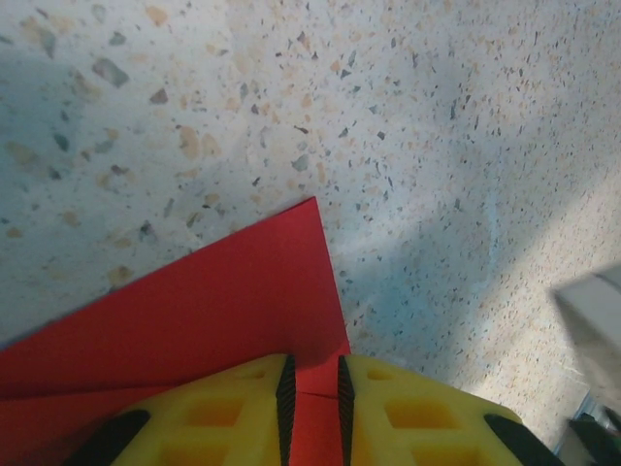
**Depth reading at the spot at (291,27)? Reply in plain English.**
Measured from the camera, the spot at (291,27) is 7.5 cm away.

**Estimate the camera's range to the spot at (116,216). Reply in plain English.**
From the lens, the spot at (116,216) is about 6.2 cm away.

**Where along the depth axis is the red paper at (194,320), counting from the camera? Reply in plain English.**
The distance between the lens and the red paper at (194,320) is 7.4 cm.

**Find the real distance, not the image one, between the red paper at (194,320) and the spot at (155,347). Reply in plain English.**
Measured in 3D, the distance from the red paper at (194,320) to the spot at (155,347) is 0.8 cm.

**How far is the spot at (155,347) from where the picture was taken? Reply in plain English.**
The spot at (155,347) is at a depth of 6.9 cm.

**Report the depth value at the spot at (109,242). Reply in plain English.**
Measured from the camera, the spot at (109,242) is 6.2 cm away.

